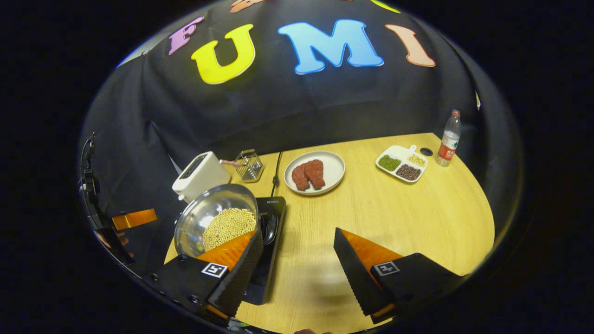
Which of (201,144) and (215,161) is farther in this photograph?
(201,144)

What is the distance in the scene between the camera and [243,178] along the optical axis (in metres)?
0.57

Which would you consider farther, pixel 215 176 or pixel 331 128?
pixel 331 128

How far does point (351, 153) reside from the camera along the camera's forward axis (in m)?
0.55

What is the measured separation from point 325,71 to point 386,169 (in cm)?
44.7

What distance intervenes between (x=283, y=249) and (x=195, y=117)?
2.524ft

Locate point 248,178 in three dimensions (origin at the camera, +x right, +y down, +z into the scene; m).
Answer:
(-0.194, 0.037, 0.560)

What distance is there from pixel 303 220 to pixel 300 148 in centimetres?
40.1

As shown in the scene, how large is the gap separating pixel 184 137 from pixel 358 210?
923 mm

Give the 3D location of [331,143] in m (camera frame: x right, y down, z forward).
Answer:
(0.147, -0.136, 0.643)

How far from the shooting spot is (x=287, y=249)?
0.32m

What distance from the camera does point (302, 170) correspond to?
0.50 m

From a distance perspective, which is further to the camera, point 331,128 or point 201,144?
point 201,144

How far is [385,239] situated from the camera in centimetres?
25.6

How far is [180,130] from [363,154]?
940mm

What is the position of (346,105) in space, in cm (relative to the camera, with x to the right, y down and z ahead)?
(19.0, -29.0, 51.3)

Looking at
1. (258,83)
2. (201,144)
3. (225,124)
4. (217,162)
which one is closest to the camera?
(258,83)

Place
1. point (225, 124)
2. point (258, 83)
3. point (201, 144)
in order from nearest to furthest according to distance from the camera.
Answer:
1. point (258, 83)
2. point (225, 124)
3. point (201, 144)

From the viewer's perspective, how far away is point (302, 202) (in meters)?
0.43

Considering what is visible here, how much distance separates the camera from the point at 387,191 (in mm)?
358

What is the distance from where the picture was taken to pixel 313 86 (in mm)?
478

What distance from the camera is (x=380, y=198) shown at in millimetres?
350

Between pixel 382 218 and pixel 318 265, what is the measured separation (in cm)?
19.6
